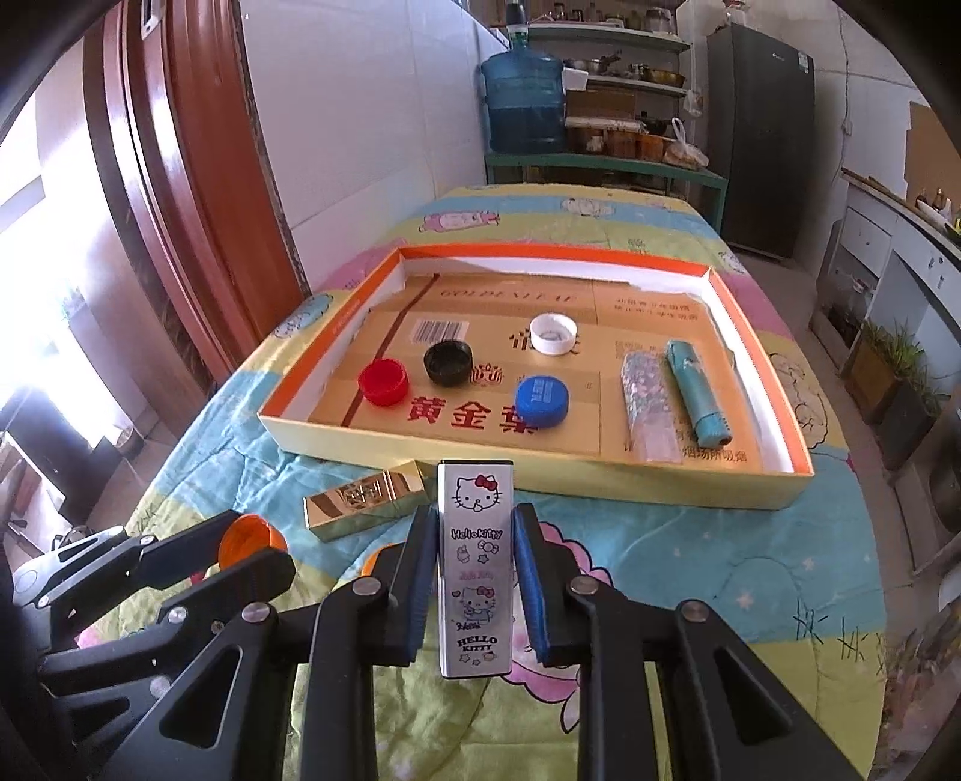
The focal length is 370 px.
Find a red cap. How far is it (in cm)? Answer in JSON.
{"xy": [385, 383], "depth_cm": 22.5}
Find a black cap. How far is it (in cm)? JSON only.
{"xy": [448, 361], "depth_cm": 22.8}
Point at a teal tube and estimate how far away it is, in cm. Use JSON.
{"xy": [712, 432], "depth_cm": 17.1}
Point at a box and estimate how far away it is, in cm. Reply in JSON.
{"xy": [475, 492], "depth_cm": 11.8}
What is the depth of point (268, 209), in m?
0.279
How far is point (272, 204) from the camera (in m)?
0.281
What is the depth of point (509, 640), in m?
0.107
